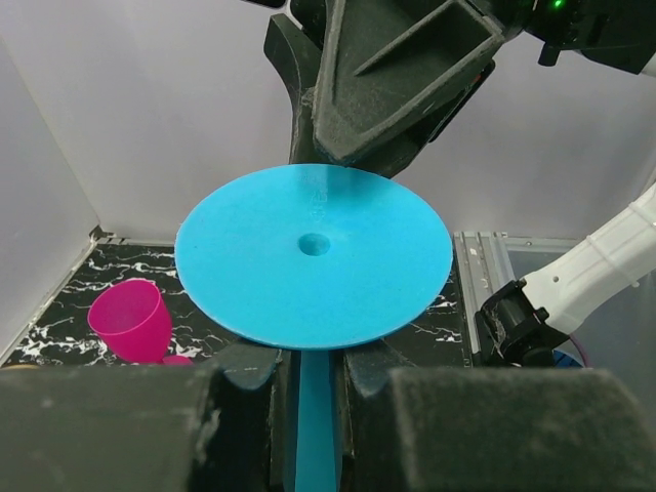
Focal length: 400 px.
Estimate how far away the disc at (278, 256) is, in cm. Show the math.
Actual size ~ 7.2 cm
Opposite edges: (175, 256), (451, 256)
Size in the image = 451 - 175 = 276 px
Depth = focal length * actual size / size in the image = 400 * 7.2 / 276 = 10.4 cm
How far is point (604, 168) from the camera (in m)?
0.622
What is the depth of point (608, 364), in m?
0.546
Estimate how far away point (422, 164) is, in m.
0.666
